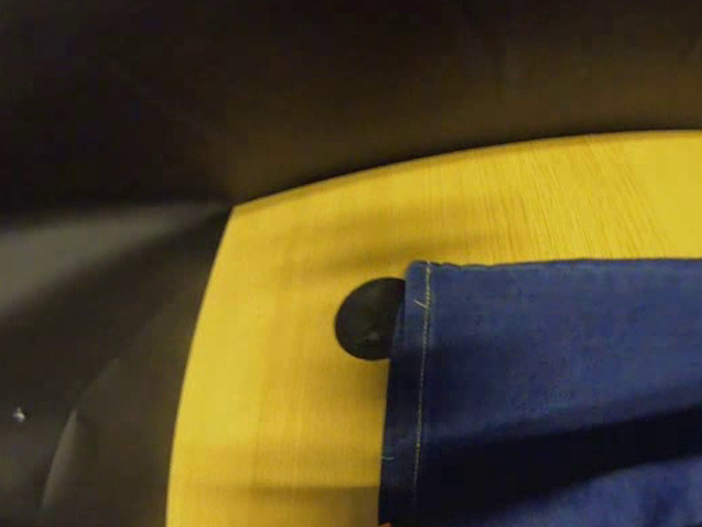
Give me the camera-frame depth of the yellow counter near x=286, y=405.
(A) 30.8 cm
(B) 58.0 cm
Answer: (A)
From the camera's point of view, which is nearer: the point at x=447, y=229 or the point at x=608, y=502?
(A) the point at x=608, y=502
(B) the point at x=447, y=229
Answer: (A)
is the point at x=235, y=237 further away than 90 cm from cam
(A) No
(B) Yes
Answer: (A)
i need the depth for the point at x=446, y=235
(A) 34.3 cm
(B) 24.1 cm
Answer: (A)
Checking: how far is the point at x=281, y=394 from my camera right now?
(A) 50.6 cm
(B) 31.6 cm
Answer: (B)
